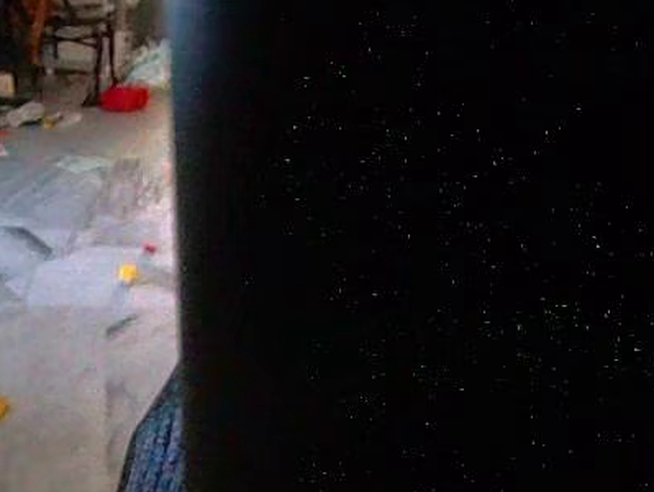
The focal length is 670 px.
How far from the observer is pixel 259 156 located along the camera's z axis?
51 millimetres

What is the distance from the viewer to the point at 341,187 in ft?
0.172

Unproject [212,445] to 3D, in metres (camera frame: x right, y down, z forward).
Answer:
(-0.010, 0.017, 0.057)

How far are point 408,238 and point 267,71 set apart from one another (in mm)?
17

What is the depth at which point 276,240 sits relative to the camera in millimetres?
53

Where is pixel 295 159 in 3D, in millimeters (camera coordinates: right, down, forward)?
(-2, -7, 51)

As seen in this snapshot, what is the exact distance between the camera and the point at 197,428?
0.056 m

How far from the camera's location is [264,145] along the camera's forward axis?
0.167 ft

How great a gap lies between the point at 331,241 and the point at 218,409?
0.057ft

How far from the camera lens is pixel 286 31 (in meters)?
0.049

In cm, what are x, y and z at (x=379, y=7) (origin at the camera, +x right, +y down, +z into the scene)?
(0.4, -1.7, 4.9)

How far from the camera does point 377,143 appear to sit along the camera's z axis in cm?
5.2

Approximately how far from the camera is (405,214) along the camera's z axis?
2.10 inches

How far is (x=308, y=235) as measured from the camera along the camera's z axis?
0.053m
